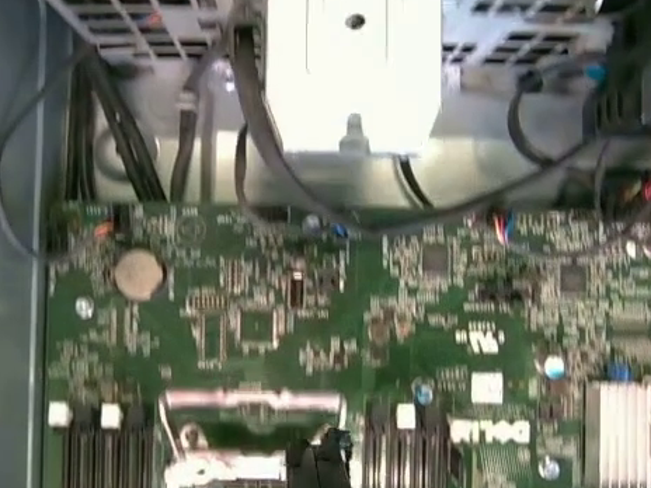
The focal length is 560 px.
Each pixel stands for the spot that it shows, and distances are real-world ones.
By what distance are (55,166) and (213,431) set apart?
0.133 meters

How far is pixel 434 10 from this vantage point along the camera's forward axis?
15.4cm

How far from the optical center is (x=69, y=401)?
0.741ft

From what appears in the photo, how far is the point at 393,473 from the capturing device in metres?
0.232

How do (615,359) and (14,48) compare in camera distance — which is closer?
(14,48)

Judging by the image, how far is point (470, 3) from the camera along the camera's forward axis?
18.2cm

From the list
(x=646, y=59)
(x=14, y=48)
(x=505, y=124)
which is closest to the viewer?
(x=646, y=59)

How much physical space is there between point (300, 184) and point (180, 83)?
0.351ft

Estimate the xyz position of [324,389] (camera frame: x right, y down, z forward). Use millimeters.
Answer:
(-1, 61, 234)

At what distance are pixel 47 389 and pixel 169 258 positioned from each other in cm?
7.5

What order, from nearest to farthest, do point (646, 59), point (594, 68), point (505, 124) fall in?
point (646, 59) < point (594, 68) < point (505, 124)

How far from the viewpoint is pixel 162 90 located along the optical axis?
24.7cm

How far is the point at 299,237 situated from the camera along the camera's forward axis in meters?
0.234

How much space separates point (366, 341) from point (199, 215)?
0.288 feet

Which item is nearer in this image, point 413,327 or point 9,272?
point 9,272

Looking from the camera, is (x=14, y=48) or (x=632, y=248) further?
(x=632, y=248)

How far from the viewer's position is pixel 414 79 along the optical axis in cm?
15.4

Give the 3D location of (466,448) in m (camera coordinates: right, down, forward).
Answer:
(0.058, 0.085, 0.237)

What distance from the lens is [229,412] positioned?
231 mm

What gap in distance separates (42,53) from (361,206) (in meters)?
0.148

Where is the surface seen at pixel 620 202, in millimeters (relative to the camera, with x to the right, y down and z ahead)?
(122, -17, 240)

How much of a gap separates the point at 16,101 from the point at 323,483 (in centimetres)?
17.4

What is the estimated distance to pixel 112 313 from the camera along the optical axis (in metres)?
0.228
